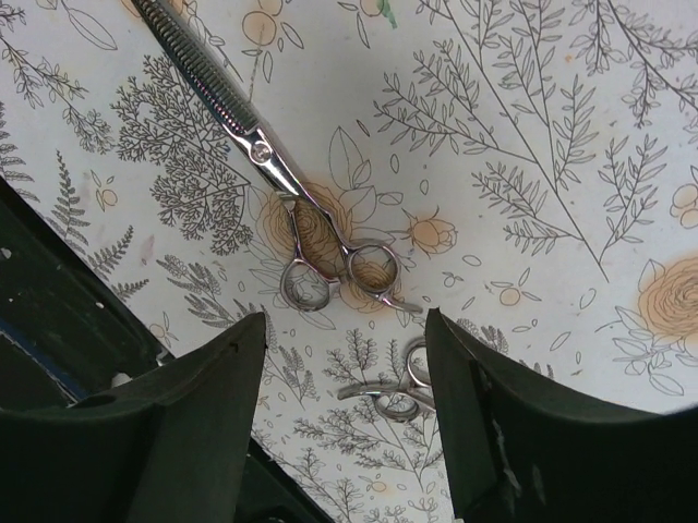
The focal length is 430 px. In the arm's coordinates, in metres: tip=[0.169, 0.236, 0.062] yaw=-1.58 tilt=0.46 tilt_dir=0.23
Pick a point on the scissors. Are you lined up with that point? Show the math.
Scissors: at (216, 89)
Spot straight below the gripper: (359, 263)
Offset right in the image ≈ -0.057 m
Offset up in the image ≈ 0.072 m
Image right, in the arm's axes = (cos(yaw), sin(yaw)) = (cos(-1.58), sin(-1.58)) = (-0.009, -1.000)
Image up, in the arm's axes = (-sin(yaw), cos(yaw)) = (1.000, -0.009)
Move = offset right · image right + offset up · image up = -0.057 · (-0.009, -1.000) + 0.072 · (1.000, -0.009) = (0.073, 0.056) m
New position = tip + move = (0.169, 0.236) + (0.073, 0.056) = (0.242, 0.292) m
Length of the move = √(0.073² + 0.056²) = 0.092 m
Lined up (within 0.02 m)? 0.092 ≥ 0.02, so no
